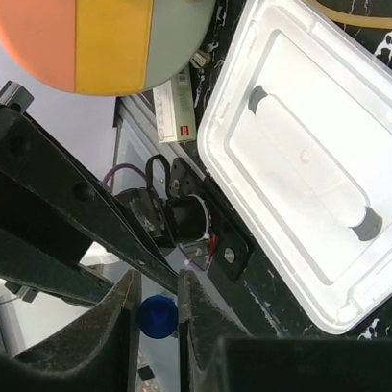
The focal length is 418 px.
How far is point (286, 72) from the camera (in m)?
0.404
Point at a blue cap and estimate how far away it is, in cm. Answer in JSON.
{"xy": [156, 317], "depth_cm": 12.1}
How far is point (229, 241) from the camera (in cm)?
54.2
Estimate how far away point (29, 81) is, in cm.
66.0
